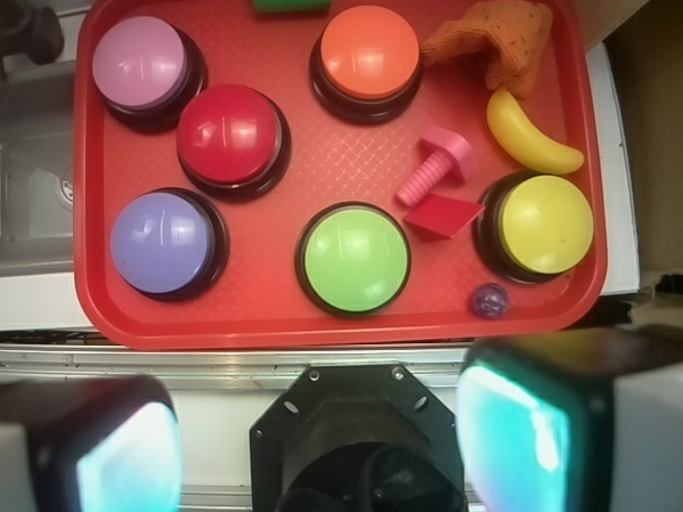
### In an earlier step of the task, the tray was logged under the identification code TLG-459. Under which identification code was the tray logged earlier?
Code TLG-459

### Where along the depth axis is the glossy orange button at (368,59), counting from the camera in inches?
10.5

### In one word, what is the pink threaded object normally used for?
Fastening

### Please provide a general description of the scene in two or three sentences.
A red tray holds several round, domed buttons in different colours, along with small items such as a pink bolt, a yellow banana-shaped object and a crumpled orange fabric item. Two blurred gripper fingers with glowing pale cyan surfaces appear in the lower corners. A black mounting plate is visible below the tray.

